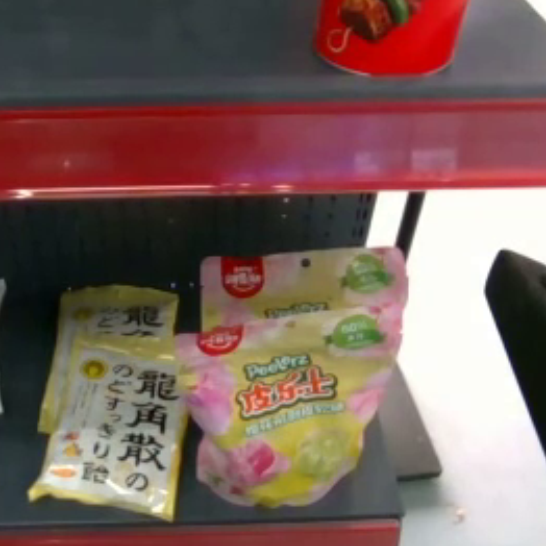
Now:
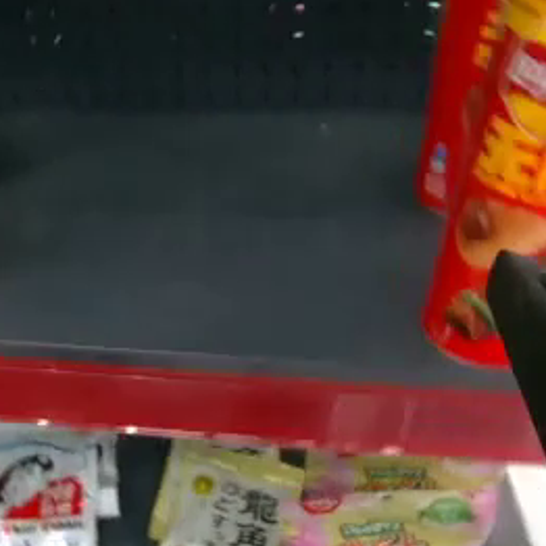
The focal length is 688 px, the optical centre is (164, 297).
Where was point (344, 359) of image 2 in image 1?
[230, 77]
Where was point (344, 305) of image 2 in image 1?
[227, 38]
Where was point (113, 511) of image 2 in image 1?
out of view
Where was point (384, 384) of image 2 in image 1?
[278, 96]
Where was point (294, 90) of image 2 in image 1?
out of view
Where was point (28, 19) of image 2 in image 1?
out of view
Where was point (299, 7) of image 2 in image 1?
out of view
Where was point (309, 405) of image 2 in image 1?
[193, 129]
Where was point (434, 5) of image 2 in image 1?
out of view
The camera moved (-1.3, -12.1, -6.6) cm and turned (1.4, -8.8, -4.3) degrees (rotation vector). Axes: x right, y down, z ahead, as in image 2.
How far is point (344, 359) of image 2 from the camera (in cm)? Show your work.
Same point in image 1: (230, 77)
Lens distortion: small
With the camera's turn undone = (230, 77) rotated by (-1.4, 8.8, 4.3) degrees = (354, 99)
Parallax in y = 99 - 359 = -260 px
Pixels from centre = 99 - 297 = -198 px
Depth = (focal length × move down - pixels from centre × move ahead) / parallax = (688 × (-12.1) - (-198) × (-6.6)) / (-260) = (-8324.8 - 1306.8) / (-260) = -9631.6 / (-260) = 37.0 cm
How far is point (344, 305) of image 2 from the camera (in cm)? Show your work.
Same point in image 1: (227, 38)
Lens distortion: small
With the camera's turn undone = (227, 38) rotated by (-1.4, 8.8, 4.3) degrees = (354, 60)
Parallax in y = 60 - 305 = -245 px
Pixels from centre = 60 - 297 = -237 px
Depth = (focal length × move down - pixels from centre × move ahead) / parallax = (688 × (-12.1) - (-237) × (-6.6)) / (-245) = (-8324.8 - 1564.2) / (-245) = -9889 / (-245) = 40.4 cm
